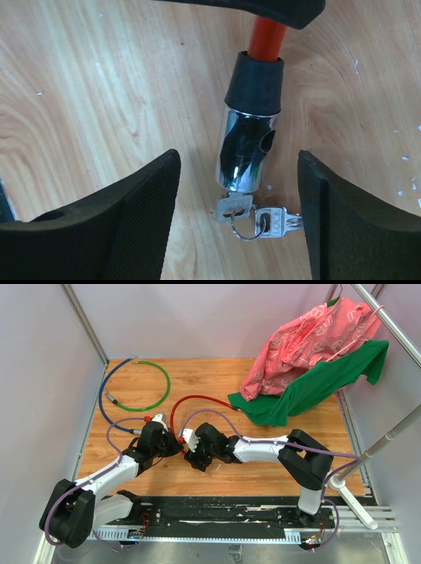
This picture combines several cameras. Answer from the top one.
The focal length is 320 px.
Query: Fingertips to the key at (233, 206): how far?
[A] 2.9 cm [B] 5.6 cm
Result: [A]
